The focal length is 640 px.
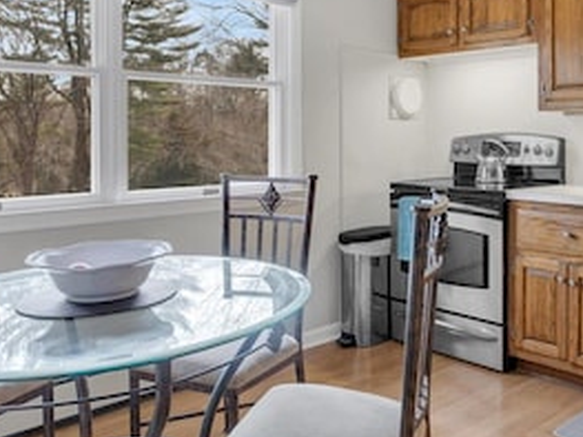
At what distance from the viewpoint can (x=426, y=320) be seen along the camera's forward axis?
5.48ft

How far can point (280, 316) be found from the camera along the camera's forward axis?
164 centimetres

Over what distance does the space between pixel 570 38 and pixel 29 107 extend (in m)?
2.62

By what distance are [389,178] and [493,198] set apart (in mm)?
1052

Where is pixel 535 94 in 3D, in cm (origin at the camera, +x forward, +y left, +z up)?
(367, -148, 75)

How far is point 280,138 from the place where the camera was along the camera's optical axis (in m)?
3.77

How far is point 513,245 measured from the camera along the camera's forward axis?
3.26 metres

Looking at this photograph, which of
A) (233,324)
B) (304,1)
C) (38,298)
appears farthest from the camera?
(304,1)

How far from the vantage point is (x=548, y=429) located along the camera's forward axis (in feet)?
8.86

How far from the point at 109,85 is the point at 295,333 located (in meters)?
1.52

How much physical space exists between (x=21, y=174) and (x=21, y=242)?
0.30 metres

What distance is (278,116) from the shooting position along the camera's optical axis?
3.76 m

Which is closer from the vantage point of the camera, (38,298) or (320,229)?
(38,298)

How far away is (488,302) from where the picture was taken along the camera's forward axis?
3.37 m

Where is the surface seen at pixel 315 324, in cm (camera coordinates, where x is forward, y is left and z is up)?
(394, -17, -62)

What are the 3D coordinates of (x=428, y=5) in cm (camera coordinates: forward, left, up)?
(391, -88, 136)

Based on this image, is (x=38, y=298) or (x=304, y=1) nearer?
(x=38, y=298)

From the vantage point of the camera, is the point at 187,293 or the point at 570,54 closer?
the point at 187,293

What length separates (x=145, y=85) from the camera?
10.7 ft

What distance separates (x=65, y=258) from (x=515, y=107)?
2865 mm

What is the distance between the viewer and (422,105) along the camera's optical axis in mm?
4333

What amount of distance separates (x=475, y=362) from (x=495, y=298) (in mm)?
394

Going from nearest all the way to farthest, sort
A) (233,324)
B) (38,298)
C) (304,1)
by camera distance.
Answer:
(233,324) < (38,298) < (304,1)
